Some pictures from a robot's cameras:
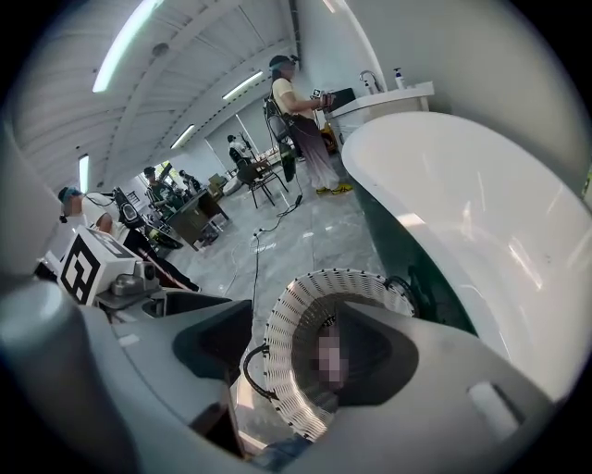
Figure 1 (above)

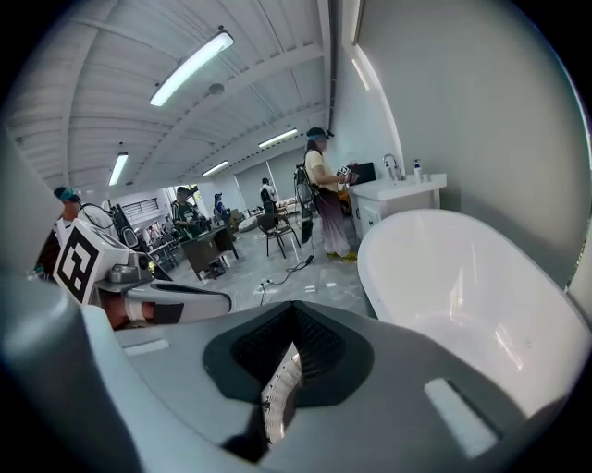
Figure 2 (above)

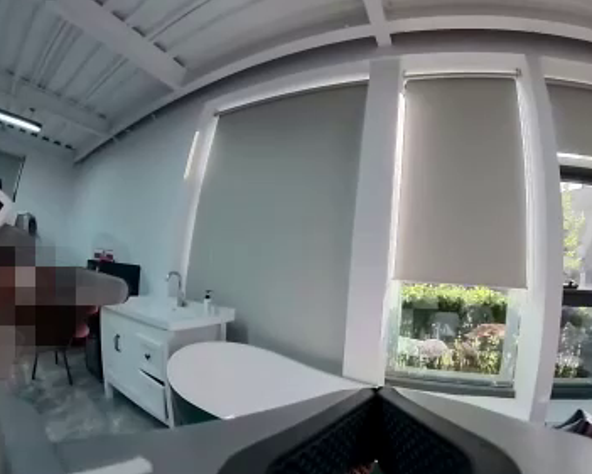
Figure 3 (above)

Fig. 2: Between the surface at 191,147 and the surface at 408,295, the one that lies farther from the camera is the surface at 191,147.
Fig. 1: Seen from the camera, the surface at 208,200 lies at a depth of 2.34 meters.
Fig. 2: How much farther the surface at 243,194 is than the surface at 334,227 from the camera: 3.12 meters.
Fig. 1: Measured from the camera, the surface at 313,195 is 1.72 meters away.
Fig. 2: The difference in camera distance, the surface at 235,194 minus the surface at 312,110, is 1.65 meters.
